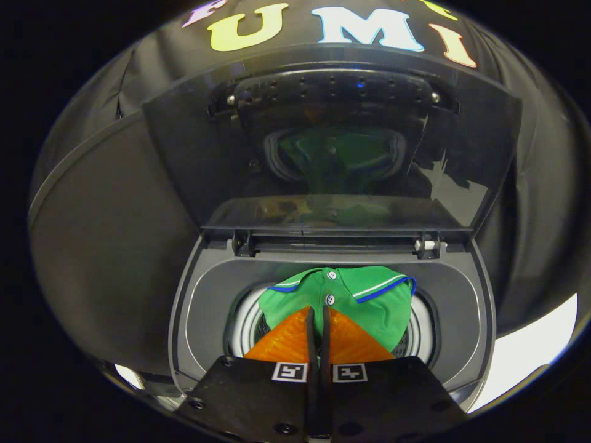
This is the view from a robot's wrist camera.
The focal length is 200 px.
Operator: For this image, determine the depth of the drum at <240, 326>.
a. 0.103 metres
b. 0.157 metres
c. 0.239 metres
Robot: c. 0.239 metres
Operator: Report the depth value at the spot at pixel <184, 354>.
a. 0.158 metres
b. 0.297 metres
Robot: a. 0.158 metres
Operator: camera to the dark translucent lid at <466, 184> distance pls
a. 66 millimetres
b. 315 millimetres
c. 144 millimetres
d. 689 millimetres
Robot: c. 144 millimetres
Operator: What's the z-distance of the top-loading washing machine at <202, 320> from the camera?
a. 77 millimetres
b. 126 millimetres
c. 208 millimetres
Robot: c. 208 millimetres
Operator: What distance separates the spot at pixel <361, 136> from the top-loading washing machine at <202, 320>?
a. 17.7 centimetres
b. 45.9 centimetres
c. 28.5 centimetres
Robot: c. 28.5 centimetres
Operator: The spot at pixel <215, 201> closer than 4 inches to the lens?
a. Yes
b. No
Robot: b. No
